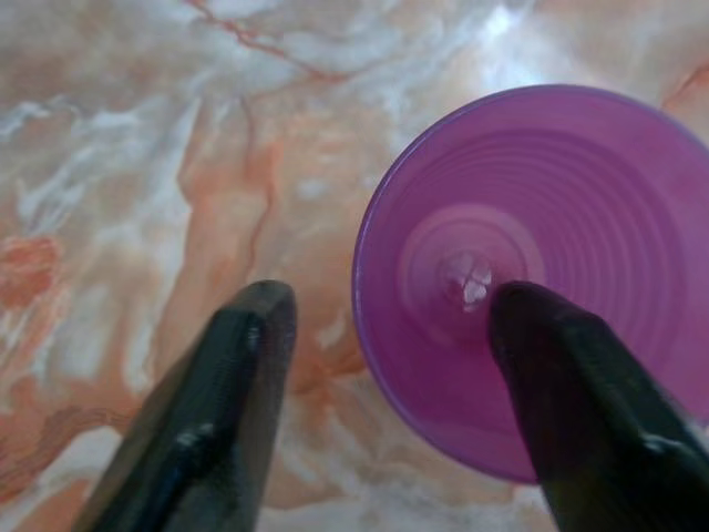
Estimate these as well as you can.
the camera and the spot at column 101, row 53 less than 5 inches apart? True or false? False
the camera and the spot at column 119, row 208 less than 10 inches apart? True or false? True
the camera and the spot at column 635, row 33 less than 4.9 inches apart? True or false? False
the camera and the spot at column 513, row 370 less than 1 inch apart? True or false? False
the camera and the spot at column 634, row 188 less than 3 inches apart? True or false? False
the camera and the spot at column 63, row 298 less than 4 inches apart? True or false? False
